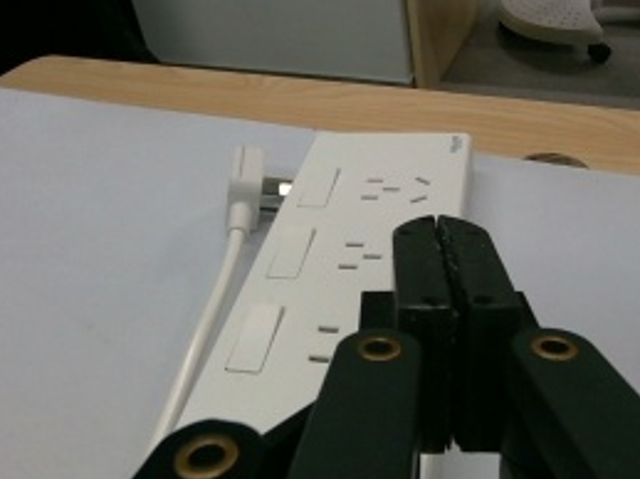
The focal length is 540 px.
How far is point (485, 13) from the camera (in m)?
1.923
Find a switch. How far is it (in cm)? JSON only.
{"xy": [258, 332], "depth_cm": 20.0}
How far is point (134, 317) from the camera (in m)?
0.248
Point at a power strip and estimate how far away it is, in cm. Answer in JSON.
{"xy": [376, 181], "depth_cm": 25.9}
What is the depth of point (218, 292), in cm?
22.6
